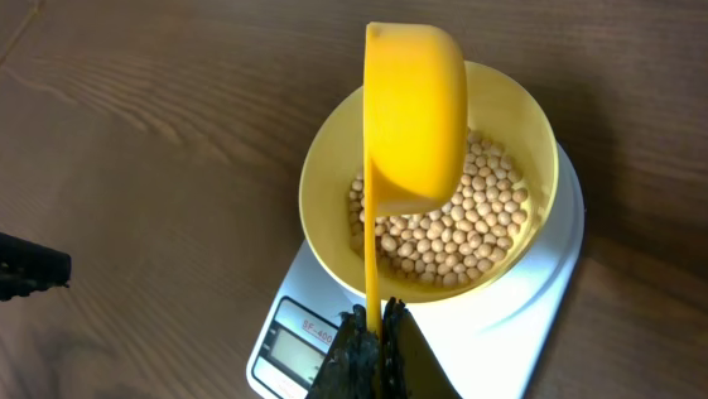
Of the two, the surface at 270,294 and the surface at 237,205, the farther is the surface at 237,205.
Of the two, the surface at 139,330 and the surface at 581,222, the farther is the surface at 139,330.
Of the two, the surface at 423,182 and the surface at 519,46, the farther is the surface at 519,46.
The distance of the surface at 237,205 from the surface at 139,330 is about 13 cm.
